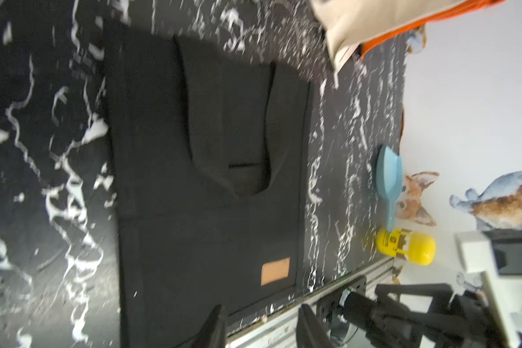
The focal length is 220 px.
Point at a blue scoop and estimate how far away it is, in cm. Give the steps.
Position in the image: (389, 171)
Endpoints: (389, 147), (389, 231)
Size in pixels = 231 - 147 = 84 px
Real size: about 20.7 cm
Depth = focal length * real size / size in pixels = 220 * 20.7 / 84 = 54.2 cm
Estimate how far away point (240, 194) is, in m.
0.29
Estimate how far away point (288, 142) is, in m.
0.34
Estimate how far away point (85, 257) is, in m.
0.19
